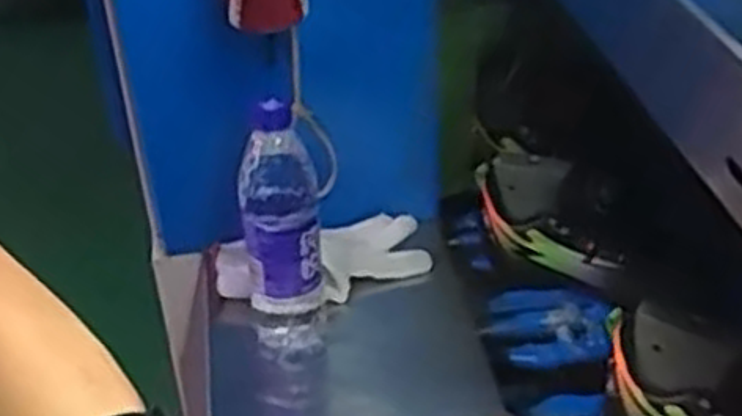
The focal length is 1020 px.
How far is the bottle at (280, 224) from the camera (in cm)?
85.4
